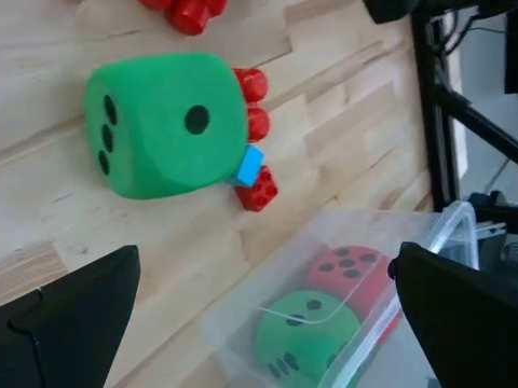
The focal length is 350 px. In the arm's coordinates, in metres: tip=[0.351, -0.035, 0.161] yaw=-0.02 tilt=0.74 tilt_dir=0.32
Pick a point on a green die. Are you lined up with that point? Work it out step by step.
Green die: at (164, 102)
Spot straight below the gripper: (84, 202)
Offset right in the picture ≈ 0.020 m
Offset up in the picture ≈ 0.059 m
Picture right, in the arm's axes = (cos(yaw), sin(yaw)) = (cos(-0.02), sin(-0.02)) = (1.000, -0.020)
Picture up, in the arm's axes = (-sin(yaw), cos(yaw)) = (0.020, 1.000)
Move = offset right × picture right + offset up × picture up = 0.020 × (1.000, -0.020) + 0.059 × (0.020, 1.000) = (0.021, 0.059) m
Target = tip + move = (0.351, -0.035) + (0.021, 0.059) = (0.372, 0.024) m
Distance to move = √(0.021² + 0.059²) = 0.063 m
Lined up (within 0.02 m)? 0.063 ≥ 0.02, so no
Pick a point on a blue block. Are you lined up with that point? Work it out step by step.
Blue block: at (244, 178)
Spot straight below the gripper: (84, 202)
Offset right in the picture ≈ 0.121 m
Offset up in the picture ≈ 0.012 m
Picture right, in the arm's axes = (cos(yaw), sin(yaw)) = (cos(-0.02), sin(-0.02)) = (1.000, -0.020)
Picture up, in the arm's axes = (-sin(yaw), cos(yaw)) = (0.020, 1.000)
Move = offset right × picture right + offset up × picture up = 0.121 × (1.000, -0.020) + 0.012 × (0.020, 1.000) = (0.121, 0.010) m
Target = tip + move = (0.351, -0.035) + (0.121, 0.010) = (0.472, -0.025) m
Distance to move = √(0.121² + 0.010²) = 0.121 m
Lined up (within 0.02 m)? 0.121 ≥ 0.02, so no
